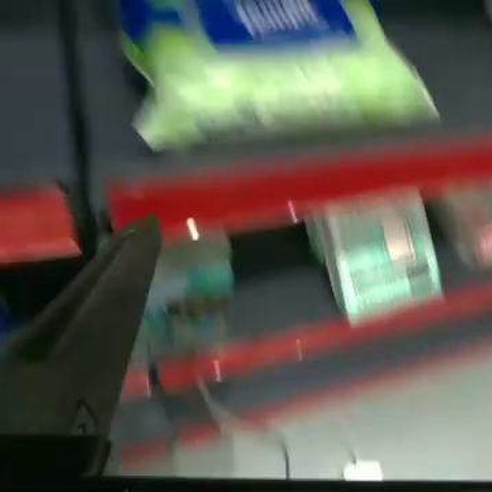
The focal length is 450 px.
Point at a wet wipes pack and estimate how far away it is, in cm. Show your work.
Location: (258, 67)
Opposite edges: (144, 74), (392, 49)
Size in the image = √((392 - 144)² + (74 - 49)²) = 249 px
Real size ≈ 16.1 cm
Depth = focal length · real size / size in the image = 450 · 16.1 / 249 = 29.1 cm
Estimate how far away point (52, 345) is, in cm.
8.1
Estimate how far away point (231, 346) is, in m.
0.650
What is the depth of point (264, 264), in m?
0.724
